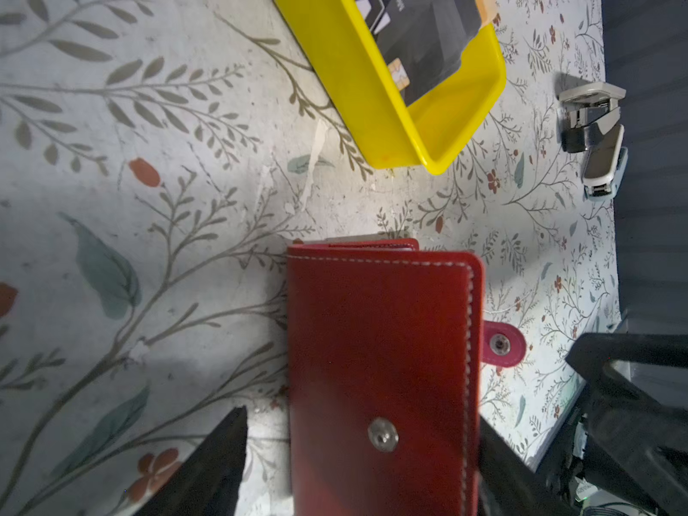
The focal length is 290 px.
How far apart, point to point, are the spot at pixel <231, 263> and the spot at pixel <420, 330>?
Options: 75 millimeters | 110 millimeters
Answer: 75 millimeters
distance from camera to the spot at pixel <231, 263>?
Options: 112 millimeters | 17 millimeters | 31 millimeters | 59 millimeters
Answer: 112 millimeters
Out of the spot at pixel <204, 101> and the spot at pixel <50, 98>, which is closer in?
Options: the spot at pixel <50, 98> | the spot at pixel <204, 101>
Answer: the spot at pixel <50, 98>
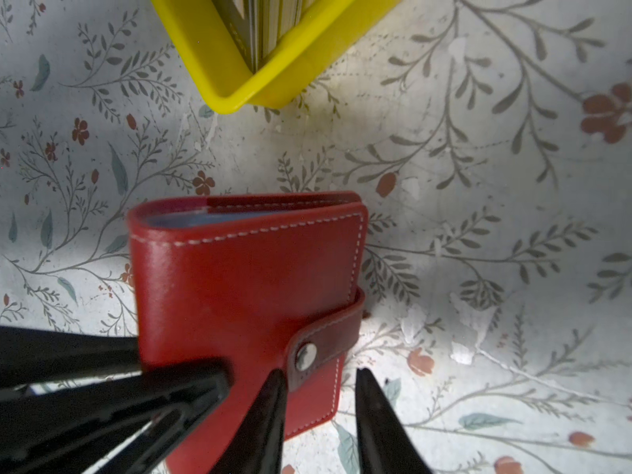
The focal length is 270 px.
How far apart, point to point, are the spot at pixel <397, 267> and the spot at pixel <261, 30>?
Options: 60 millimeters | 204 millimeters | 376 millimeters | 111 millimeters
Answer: 111 millimeters
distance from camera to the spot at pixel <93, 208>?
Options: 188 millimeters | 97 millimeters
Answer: 188 millimeters
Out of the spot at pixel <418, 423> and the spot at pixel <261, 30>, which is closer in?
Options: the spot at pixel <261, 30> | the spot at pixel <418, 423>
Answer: the spot at pixel <261, 30>
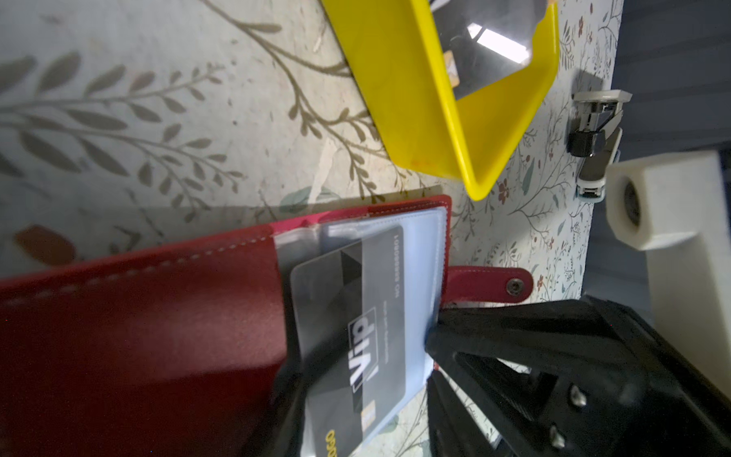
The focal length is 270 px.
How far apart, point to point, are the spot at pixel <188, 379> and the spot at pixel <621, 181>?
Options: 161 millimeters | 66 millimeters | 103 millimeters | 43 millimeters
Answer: 161 millimeters
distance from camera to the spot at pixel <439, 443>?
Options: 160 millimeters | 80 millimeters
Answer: 80 millimeters
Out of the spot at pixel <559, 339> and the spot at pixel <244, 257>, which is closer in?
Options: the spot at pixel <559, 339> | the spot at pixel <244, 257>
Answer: the spot at pixel <244, 257>
